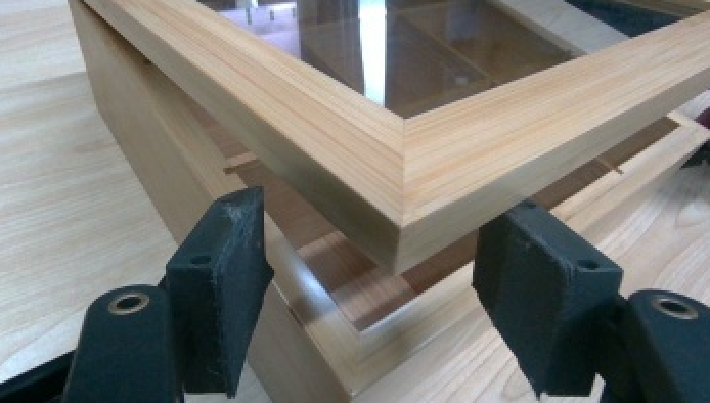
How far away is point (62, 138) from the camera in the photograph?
0.236 metres

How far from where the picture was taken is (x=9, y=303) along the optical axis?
172 mm

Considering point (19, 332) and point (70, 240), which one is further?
point (70, 240)

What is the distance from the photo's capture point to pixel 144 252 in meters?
0.199

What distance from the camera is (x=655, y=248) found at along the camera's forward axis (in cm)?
26.8

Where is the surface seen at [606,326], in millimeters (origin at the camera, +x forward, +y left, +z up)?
(72, -40, -20)

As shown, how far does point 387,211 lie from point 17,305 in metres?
0.181

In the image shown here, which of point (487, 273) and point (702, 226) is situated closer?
point (487, 273)

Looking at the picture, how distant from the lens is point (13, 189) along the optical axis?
0.208 m

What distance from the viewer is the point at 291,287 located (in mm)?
103

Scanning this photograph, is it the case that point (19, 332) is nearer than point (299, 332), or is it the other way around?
point (299, 332)

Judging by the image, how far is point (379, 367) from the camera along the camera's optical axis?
110mm

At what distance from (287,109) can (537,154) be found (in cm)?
4.9

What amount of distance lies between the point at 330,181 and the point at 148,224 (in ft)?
0.542

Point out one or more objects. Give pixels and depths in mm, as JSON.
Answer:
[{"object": "lid", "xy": [410, 156], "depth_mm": 81}]

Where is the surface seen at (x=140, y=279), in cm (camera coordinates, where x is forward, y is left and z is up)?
(19.0, 9.5, -3.4)

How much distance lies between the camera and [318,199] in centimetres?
8.2

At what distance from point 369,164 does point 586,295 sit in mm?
41
